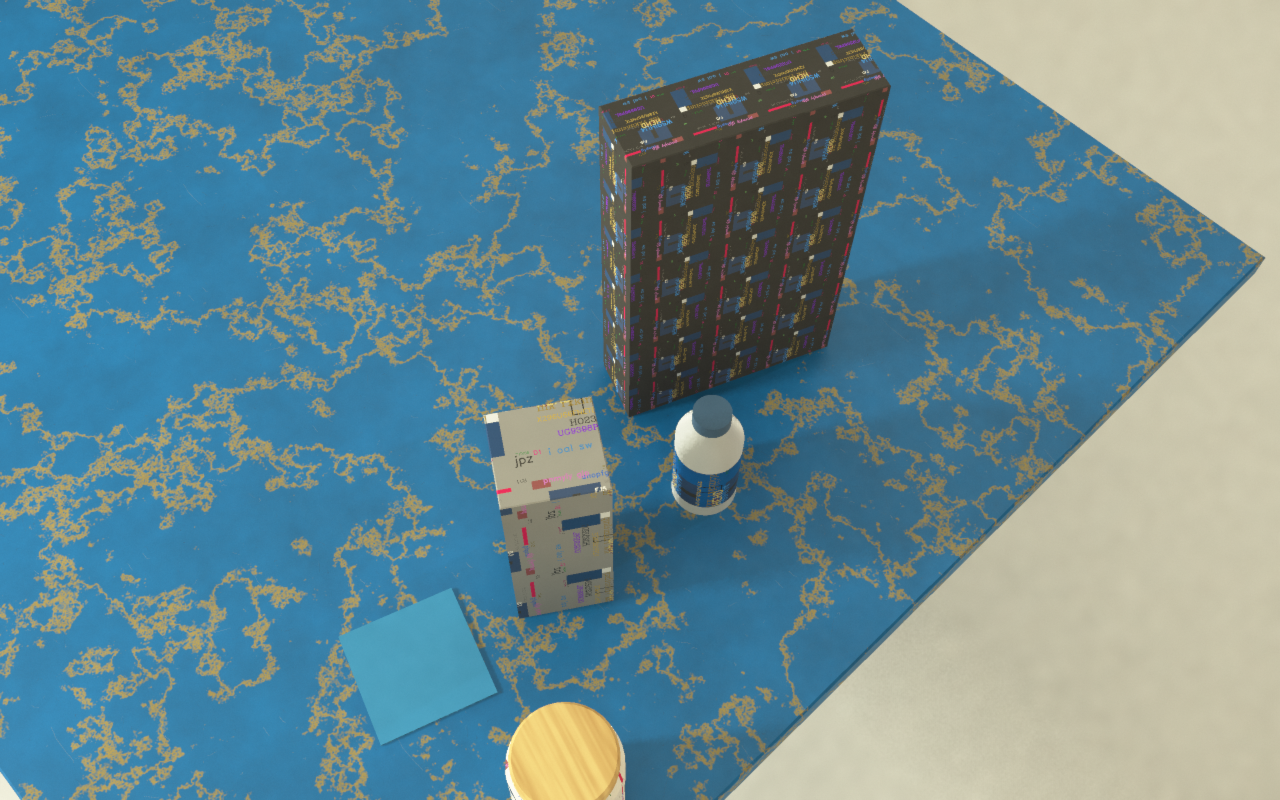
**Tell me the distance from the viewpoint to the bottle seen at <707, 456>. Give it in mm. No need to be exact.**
1030 mm

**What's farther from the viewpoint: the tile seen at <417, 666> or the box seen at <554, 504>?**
the tile

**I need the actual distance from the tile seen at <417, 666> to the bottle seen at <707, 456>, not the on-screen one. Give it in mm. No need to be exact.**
273 mm

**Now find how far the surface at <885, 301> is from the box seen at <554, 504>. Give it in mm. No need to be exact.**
446 mm

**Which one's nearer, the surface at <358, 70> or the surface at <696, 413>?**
the surface at <696, 413>

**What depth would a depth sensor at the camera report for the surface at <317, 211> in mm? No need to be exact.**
1259 mm

